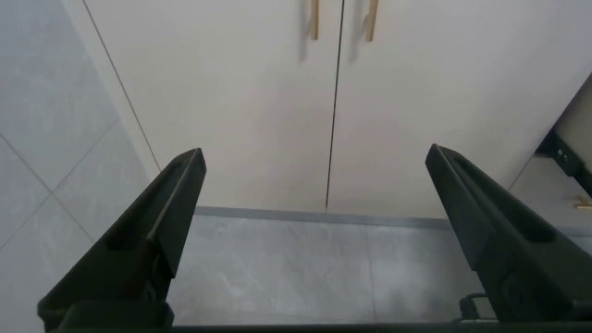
Looking at point (482, 49) and point (252, 118), what sits nearer the lens is point (482, 49).
Taking depth into account, point (337, 240) and the cabinet doors @ (329, 92) are 17.4 inches apart.
Along the camera's viewing axis, the cabinet doors @ (329, 92) is 20.3 inches out.
In camera coordinates, point (337, 240) has a depth of 32.1 inches.
Between point (524, 92) and point (418, 241), the greater distance from the camera belongs to point (418, 241).
Point (465, 67) has a depth from the camera of 18.1 inches.
A string stretched from point (369, 35) to point (482, 49) would measure 7.0 inches.
Point (369, 35) lies at roughly 16.5 inches from the camera.
